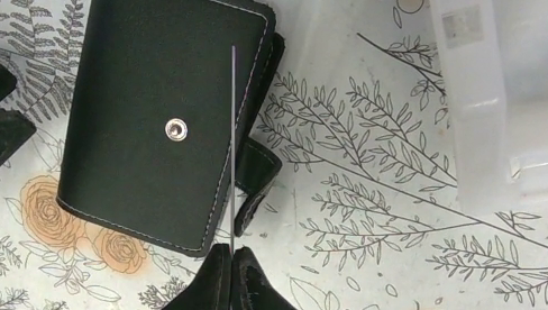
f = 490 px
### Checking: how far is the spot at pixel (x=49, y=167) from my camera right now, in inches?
9 in.

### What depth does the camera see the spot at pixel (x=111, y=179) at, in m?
0.20 m.

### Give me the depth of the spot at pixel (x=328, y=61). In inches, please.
7 in.

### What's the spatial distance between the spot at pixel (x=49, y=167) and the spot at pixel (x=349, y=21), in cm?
15 cm.

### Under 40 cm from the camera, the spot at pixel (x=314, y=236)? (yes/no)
Yes.

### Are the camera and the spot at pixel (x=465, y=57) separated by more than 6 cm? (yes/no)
Yes.

